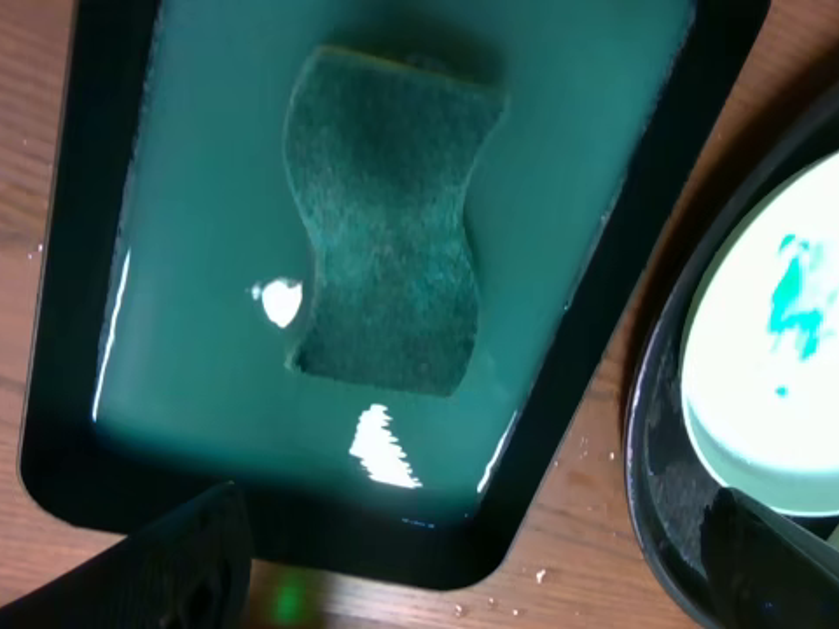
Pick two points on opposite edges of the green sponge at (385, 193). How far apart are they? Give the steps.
True size ≈ 11.7 cm
Opposite edges: (362, 382), (401, 65)
Size in the image = √((401 - 362)² + (382 - 65)²) = 319 px
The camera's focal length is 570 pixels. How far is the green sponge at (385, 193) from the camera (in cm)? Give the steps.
Distance = focal length × true size / size in the image = 570 × 11.7 / 319 = 20.9 cm
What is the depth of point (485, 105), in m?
0.20
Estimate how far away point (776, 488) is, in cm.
28.1
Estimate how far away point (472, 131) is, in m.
0.20
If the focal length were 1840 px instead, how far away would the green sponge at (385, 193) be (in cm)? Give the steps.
Distance = focal length × true size / size in the image = 1840 × 11.7 / 319 = 67.5 cm
